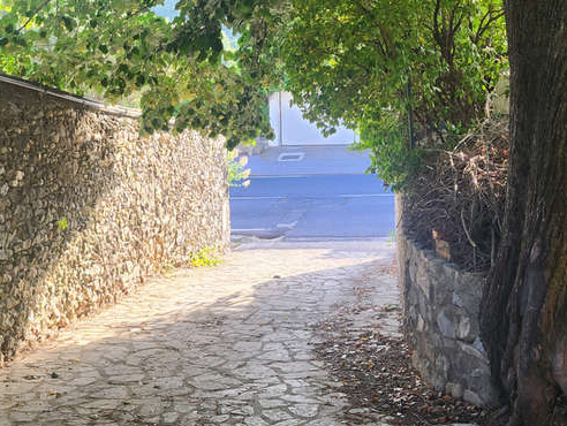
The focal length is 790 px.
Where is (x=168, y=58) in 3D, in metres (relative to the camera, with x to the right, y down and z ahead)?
(-1.31, -1.76, 8.92)

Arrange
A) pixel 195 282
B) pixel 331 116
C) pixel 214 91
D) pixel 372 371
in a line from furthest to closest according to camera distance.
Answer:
pixel 195 282 → pixel 214 91 → pixel 331 116 → pixel 372 371

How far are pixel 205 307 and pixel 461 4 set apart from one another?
17.2 ft

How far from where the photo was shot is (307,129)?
142ft

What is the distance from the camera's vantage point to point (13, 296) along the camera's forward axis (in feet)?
24.4

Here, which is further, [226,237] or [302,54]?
[226,237]

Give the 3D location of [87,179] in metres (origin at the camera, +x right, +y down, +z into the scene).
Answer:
(-2.46, -0.42, 9.72)

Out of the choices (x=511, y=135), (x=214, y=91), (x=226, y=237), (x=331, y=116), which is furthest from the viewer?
(x=226, y=237)

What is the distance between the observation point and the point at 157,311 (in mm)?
10286

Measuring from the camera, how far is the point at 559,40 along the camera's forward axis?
4.03m

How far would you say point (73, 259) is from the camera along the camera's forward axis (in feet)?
30.2

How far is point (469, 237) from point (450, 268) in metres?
0.26

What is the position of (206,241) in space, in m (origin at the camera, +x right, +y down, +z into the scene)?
(-1.61, 0.59, 16.43)

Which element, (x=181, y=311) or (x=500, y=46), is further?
(x=181, y=311)

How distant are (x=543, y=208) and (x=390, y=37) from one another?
317 centimetres

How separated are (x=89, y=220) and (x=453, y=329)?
5574 mm

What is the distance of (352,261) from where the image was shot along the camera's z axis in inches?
590

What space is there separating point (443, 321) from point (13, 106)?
446cm

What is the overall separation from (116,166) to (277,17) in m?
4.01

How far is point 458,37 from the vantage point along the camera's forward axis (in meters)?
7.26

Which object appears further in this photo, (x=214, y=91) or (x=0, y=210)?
(x=214, y=91)

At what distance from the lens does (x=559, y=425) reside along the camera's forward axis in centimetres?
424

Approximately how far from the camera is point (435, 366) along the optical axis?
19.8ft
